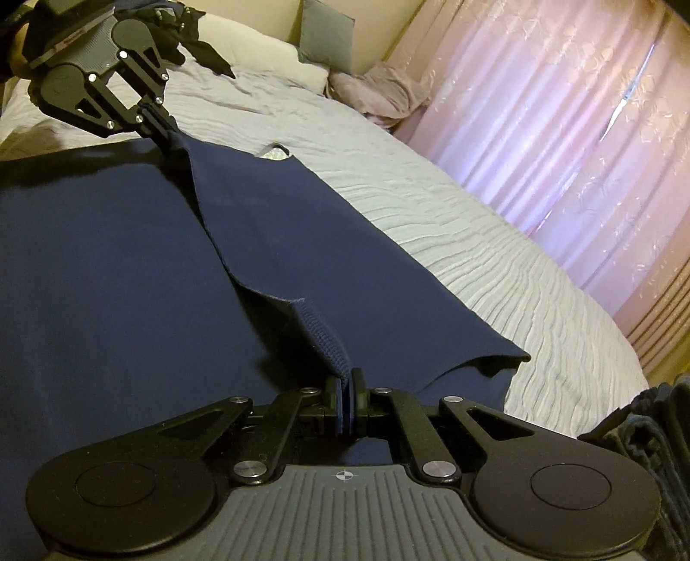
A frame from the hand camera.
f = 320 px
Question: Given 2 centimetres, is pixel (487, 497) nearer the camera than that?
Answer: No

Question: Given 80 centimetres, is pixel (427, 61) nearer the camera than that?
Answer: No

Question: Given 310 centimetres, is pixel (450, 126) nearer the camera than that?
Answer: Yes

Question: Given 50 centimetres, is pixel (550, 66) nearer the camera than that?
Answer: No

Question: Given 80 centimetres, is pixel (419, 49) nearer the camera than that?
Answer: No

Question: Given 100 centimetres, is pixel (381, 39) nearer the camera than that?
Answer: No

